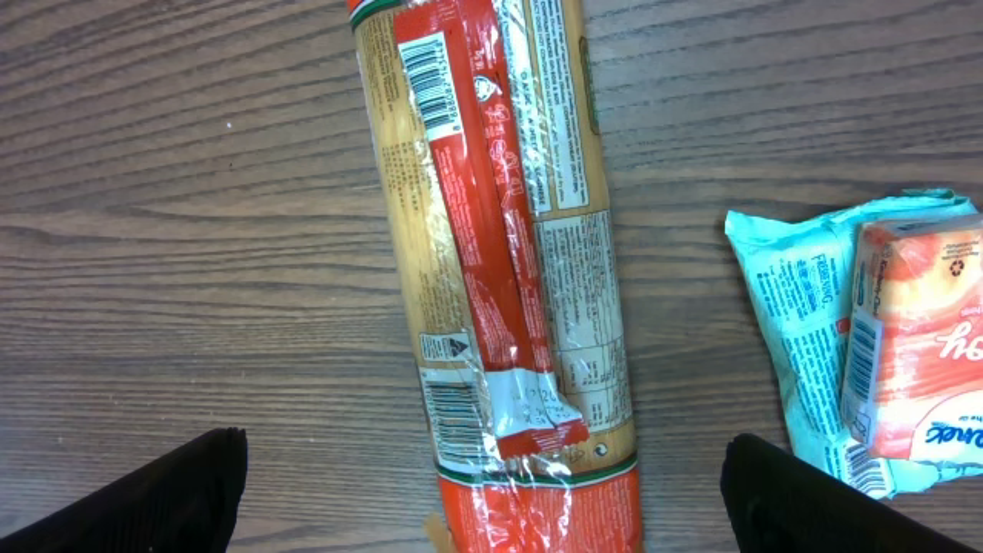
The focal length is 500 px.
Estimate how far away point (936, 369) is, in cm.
14.7
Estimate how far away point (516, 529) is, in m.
0.196
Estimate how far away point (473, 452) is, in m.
0.194
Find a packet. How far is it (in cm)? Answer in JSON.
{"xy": [913, 386], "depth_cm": 15.0}
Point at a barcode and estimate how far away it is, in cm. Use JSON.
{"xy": [421, 52], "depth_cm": 16.1}
